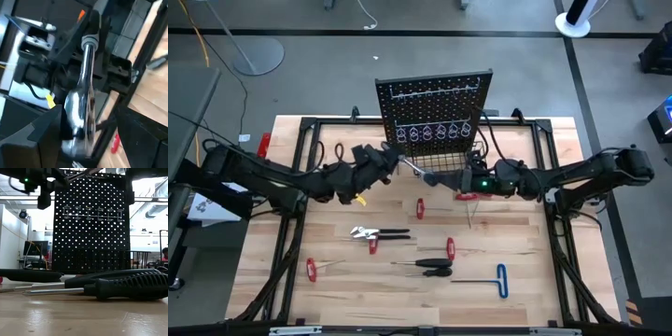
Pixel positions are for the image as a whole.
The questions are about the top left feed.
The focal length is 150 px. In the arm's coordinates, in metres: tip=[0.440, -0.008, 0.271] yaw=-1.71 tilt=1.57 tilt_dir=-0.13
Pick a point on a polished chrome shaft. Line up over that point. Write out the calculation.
Polished chrome shaft: pixel (84, 80)
Going straight down, the gripper lands at: (90, 110)
Error right in the image ~ 0.013 m, ignoring height (the point only appears left of the landing spot because of the viewpoint)
Error up in the image ~ 0.023 m
Image right, in the arm's axes = (cos(yaw), sin(yaw)) = (cos(-1.71), sin(-1.71)) = (-0.139, -0.990)
Image up, in the arm's axes = (-sin(yaw), cos(yaw)) = (0.990, -0.139)
Move = error right * image right + error up * image up = 0.013 * (-0.139, -0.990) + 0.023 * (0.990, -0.139) = (0.021, -0.016) m
Goal = tip + move = (0.440, -0.008) + (0.021, -0.016) = (0.461, -0.024) m
Length of the move = sqrt(0.021**2 + (-0.016)**2) = 0.026 m
Already lined up (within 0.02 m)? 0.026 >= 0.02, so no
